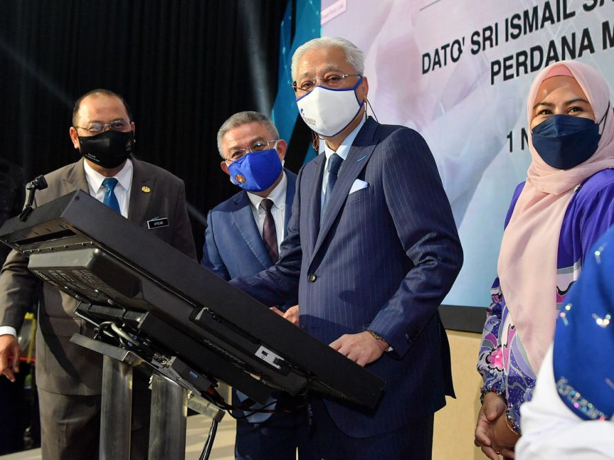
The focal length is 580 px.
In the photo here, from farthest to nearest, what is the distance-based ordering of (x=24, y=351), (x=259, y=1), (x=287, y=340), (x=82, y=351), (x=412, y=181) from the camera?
(x=259, y=1) > (x=24, y=351) > (x=82, y=351) > (x=412, y=181) > (x=287, y=340)

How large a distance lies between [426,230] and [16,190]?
4175 mm

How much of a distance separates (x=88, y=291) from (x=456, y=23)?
8.80ft

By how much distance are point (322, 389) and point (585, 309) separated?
0.62 m

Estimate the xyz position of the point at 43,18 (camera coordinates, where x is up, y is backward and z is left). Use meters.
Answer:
(1.75, -4.82, 2.19)

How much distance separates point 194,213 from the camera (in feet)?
18.5

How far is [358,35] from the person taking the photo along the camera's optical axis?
3.97 metres

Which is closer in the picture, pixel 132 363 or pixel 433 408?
pixel 132 363

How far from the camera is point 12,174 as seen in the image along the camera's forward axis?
4.61 metres

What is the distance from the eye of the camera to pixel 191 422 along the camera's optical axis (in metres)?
5.17

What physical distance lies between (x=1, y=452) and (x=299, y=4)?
4.52 meters

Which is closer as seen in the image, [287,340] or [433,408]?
[287,340]

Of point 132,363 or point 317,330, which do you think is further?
point 317,330

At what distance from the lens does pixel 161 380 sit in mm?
1232

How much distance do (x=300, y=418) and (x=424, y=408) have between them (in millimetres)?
632

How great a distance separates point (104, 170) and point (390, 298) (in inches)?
53.6

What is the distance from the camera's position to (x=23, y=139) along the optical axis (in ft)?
15.4

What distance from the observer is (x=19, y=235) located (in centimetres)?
119

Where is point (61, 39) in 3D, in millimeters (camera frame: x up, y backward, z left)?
(1620, -4915, 2077)

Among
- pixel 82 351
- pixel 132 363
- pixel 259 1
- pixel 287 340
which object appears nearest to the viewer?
pixel 287 340

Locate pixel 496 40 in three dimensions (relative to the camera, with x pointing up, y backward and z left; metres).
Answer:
(0.95, -2.93, -0.95)

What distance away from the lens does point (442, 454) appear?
3121 millimetres

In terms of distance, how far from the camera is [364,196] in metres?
1.45
